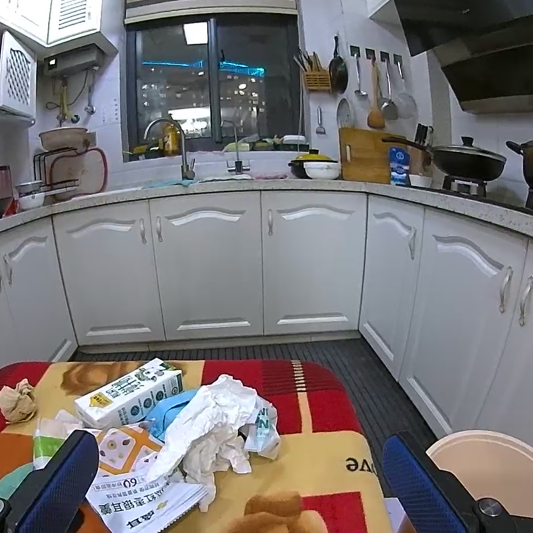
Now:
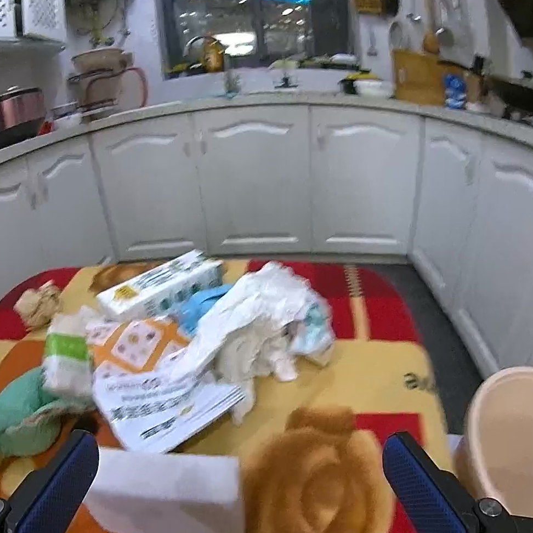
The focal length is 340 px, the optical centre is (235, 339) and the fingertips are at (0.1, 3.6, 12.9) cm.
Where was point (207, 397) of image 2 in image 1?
[177, 494]
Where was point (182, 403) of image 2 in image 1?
[158, 499]
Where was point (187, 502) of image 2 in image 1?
out of view
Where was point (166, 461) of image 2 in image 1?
out of view
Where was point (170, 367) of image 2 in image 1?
[145, 468]
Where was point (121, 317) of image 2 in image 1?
[98, 423]
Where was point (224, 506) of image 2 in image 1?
out of view
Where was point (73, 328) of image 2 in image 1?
[56, 431]
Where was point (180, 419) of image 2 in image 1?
[157, 512]
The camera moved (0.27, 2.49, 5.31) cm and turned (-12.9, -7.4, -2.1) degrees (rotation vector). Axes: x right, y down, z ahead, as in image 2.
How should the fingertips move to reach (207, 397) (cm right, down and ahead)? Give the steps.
Same point in image 1: (177, 494)
Lens distortion: too large to triangulate
Depth by eye ≈ 21.4 cm
Right of the camera = (x - centre x) · depth / focal length = (207 - 235) · 21.4 / 340 = -1.8 cm
Down from the camera = (y - centre y) · depth / focal length = (397 - 339) · 21.4 / 340 = 3.7 cm
Offset = (right, down, depth) - fingertips = (-1.8, 3.7, 21.4) - (0.1, 3.6, 12.9) = (-1.9, 0.1, 8.5) cm
Between the fingers? no
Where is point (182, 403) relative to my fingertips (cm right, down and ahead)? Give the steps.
Same point in image 1: (158, 499)
Lens distortion: too large to triangulate
Depth by eye ≈ 22.5 cm
Right of the camera ≈ -3.6 cm
Down from the camera ≈ 4.4 cm
Offset = (right, down, depth) - fingertips = (-3.6, 4.4, 22.5) - (0.1, 3.6, 12.9) = (-3.7, 0.8, 9.6) cm
Between the fingers? no
